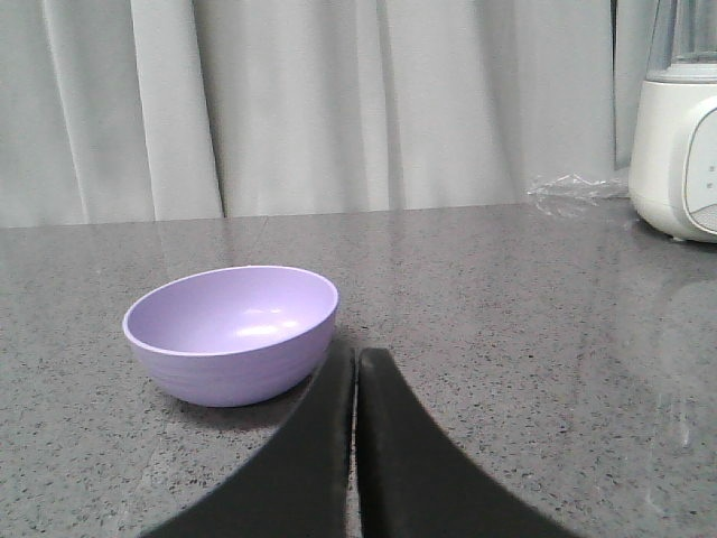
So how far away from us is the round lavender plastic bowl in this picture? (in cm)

40.5

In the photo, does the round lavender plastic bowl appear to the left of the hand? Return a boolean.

True

